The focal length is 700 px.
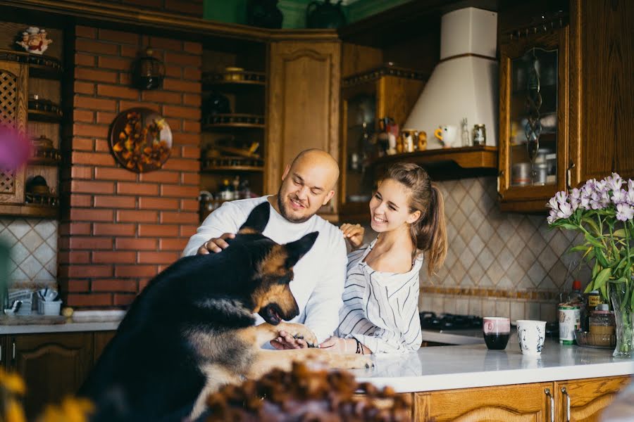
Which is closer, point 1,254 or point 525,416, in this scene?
point 1,254

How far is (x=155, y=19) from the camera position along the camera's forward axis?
4008 millimetres

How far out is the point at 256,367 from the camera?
64.4 inches

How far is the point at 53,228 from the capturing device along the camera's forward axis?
13.7ft

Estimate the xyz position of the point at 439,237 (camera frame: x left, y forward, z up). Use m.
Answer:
(-0.43, 2.49, -0.09)

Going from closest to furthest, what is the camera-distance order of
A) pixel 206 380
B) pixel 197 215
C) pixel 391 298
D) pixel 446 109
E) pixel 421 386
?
1. pixel 206 380
2. pixel 421 386
3. pixel 391 298
4. pixel 446 109
5. pixel 197 215

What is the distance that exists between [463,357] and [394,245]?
1.43 feet

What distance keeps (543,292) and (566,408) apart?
4.37 ft

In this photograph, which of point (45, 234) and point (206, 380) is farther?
point (45, 234)

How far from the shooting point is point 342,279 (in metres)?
2.31

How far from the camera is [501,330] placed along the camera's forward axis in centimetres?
258

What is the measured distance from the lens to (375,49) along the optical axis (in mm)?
4586

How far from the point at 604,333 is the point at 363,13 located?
9.74 feet

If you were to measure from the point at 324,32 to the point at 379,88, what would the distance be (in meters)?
0.62

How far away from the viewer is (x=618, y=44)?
2893 mm

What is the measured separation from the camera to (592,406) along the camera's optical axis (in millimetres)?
2275

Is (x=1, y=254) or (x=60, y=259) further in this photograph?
(x=60, y=259)

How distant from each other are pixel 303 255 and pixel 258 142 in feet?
8.24

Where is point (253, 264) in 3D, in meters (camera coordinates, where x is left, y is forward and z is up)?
(0.16, 1.80, -0.14)

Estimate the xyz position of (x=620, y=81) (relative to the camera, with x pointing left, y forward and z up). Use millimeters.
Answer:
(-1239, 2877, 528)

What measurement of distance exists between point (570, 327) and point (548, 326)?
1.36 ft

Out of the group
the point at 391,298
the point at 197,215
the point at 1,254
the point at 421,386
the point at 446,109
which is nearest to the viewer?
the point at 1,254

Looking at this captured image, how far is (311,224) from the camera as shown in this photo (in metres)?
2.29
